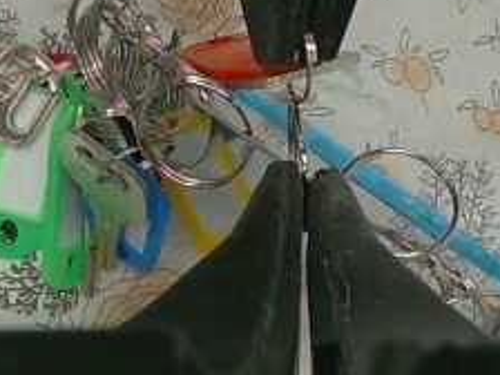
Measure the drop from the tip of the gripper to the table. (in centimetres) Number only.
10.0
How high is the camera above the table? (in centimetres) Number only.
22.9
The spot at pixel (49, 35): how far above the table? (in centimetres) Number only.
0.0
